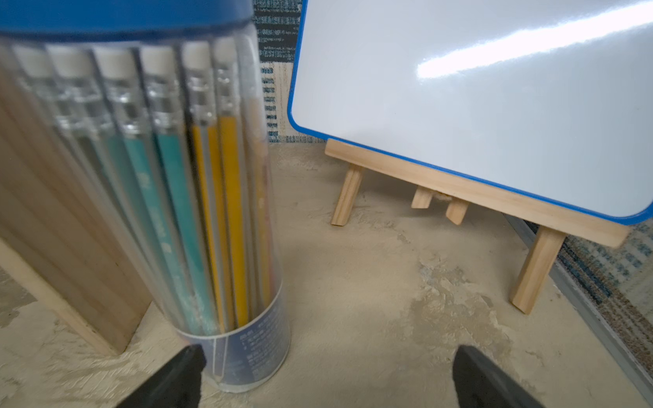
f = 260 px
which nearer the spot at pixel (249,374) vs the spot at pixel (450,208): the spot at pixel (249,374)
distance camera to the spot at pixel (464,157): 21 centimetres
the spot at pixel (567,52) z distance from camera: 18 centimetres
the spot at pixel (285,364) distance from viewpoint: 19 centimetres
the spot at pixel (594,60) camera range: 17 centimetres
